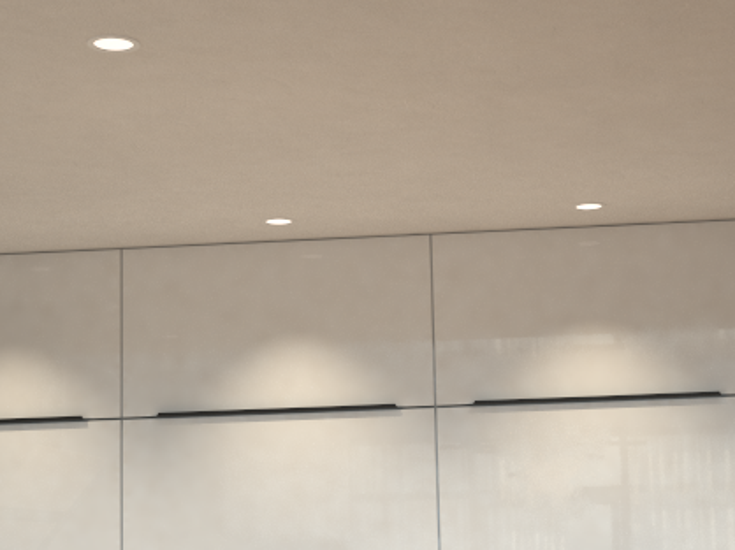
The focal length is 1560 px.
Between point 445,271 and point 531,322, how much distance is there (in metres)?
0.27

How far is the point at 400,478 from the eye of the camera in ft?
13.6

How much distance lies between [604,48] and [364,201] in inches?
47.7

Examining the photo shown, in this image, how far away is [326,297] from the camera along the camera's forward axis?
14.0 feet

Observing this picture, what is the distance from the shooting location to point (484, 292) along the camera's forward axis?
13.8 ft

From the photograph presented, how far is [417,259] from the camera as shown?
4244 millimetres

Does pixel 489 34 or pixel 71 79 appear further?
pixel 71 79

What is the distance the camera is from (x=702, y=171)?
3.63 m

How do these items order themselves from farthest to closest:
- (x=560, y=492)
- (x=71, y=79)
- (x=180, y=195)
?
1. (x=560, y=492)
2. (x=180, y=195)
3. (x=71, y=79)

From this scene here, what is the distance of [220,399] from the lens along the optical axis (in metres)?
4.25

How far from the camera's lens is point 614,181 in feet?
12.2

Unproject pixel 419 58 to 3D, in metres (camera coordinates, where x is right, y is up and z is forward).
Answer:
(0.09, 0.38, 2.79)

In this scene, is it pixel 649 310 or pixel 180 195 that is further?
pixel 649 310

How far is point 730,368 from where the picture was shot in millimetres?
4069

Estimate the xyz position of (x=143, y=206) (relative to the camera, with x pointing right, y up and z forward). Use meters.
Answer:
(-0.55, 0.17, 3.88)

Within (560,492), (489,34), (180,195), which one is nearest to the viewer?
(489,34)

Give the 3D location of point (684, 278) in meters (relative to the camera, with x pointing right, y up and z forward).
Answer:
(0.85, -0.01, 4.13)

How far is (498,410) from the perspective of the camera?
4.14 m

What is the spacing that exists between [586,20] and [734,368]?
5.63 feet

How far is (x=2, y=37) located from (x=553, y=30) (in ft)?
3.03

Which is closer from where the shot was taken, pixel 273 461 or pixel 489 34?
pixel 489 34

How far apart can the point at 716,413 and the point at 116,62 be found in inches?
78.5

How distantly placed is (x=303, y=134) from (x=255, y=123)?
0.12 m
